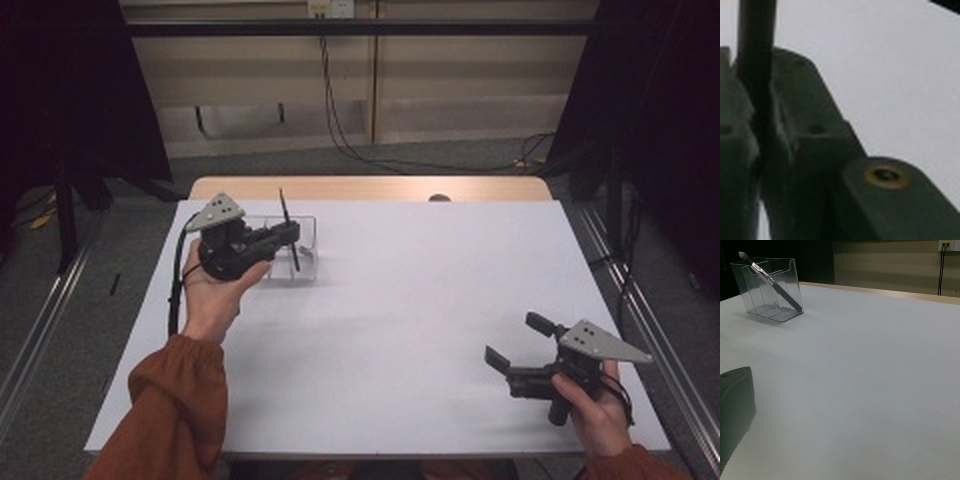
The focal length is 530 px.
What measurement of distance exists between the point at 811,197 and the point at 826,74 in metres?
0.377

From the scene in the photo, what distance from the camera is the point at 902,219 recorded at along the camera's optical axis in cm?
6.8

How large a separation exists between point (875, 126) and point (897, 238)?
14.10 inches

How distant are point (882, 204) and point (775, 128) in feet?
0.083

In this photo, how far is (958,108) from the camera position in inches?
18.68

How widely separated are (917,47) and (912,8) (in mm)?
86

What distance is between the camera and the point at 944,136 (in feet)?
1.437

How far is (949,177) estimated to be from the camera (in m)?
0.402

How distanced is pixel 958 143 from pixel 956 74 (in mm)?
100

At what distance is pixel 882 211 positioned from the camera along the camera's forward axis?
6.9 cm

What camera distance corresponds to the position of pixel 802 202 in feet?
0.267

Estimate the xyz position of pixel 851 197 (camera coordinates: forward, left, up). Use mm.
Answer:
(72, -1, -10)

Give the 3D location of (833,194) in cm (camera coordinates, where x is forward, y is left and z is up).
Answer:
(7.9, 0.1, -1.0)

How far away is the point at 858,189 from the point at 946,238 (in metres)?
0.012

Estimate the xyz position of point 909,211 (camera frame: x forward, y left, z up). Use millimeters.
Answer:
(70, -8, -11)

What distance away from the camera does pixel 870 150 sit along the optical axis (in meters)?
0.396

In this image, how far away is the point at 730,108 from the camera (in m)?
0.083

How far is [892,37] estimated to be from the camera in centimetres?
54.0
